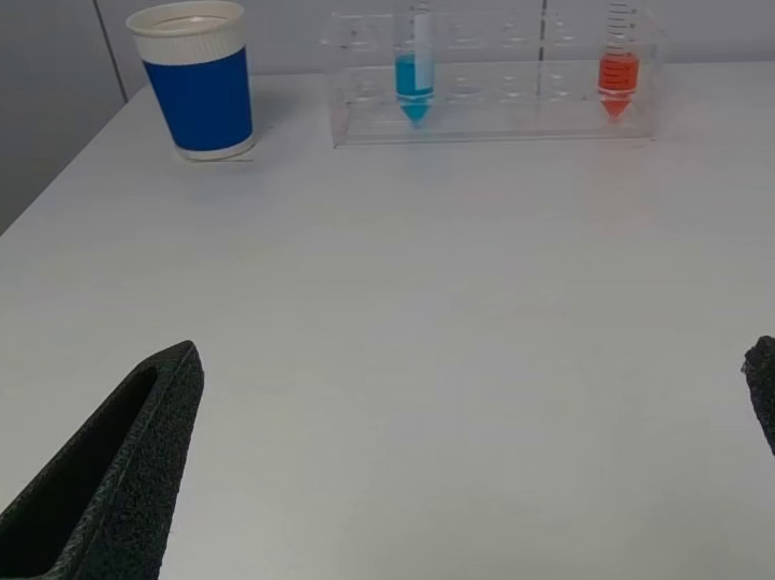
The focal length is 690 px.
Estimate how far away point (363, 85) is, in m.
0.52
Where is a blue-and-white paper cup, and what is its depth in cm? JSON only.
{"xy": [189, 33], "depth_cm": 44.0}
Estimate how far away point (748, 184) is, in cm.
45.6
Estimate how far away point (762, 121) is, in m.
0.53
